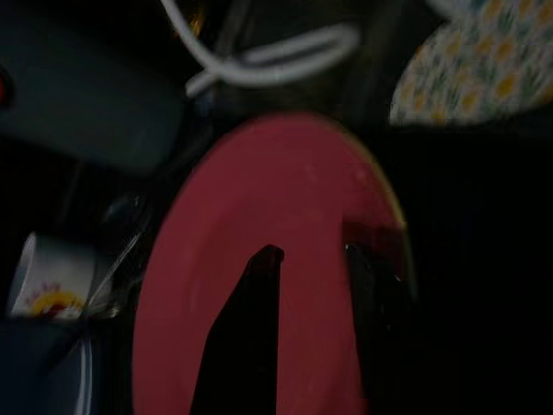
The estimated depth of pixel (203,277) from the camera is 233 millimetres.
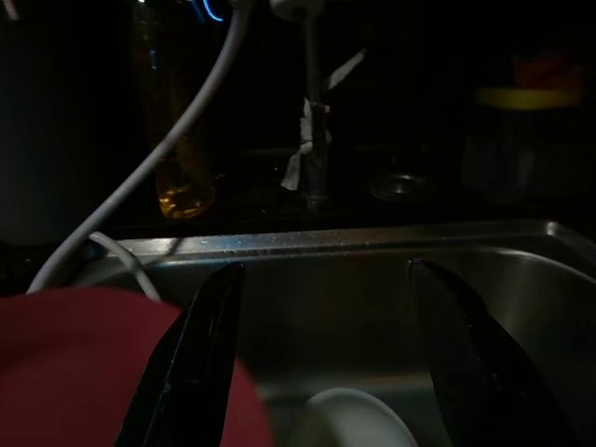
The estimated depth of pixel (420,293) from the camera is 100 millimetres.
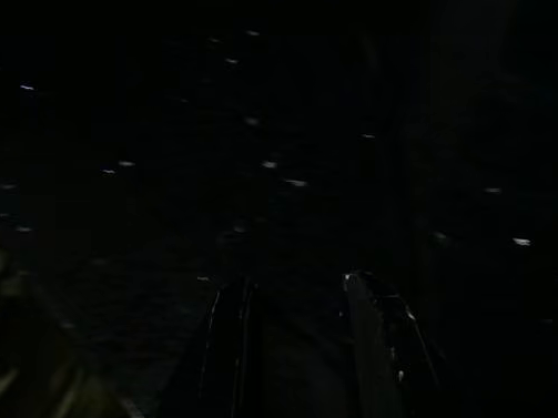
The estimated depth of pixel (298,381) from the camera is 103 millimetres.
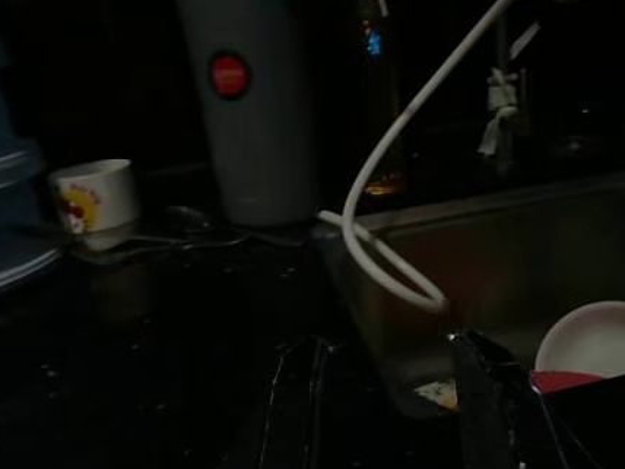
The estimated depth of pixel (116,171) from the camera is 616 millimetres.
